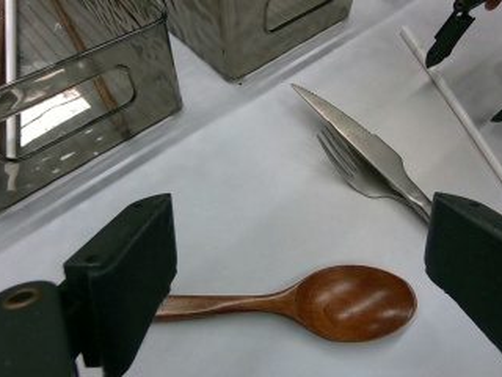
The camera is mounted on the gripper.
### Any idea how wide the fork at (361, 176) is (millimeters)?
19 millimeters

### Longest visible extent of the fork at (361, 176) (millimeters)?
64 millimeters

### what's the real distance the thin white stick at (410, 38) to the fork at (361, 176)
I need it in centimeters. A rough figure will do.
17 centimeters

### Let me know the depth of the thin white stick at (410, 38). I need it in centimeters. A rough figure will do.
32 centimeters

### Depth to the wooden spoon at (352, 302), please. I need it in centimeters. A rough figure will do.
19 centimeters

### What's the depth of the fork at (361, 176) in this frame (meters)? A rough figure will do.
0.24 meters

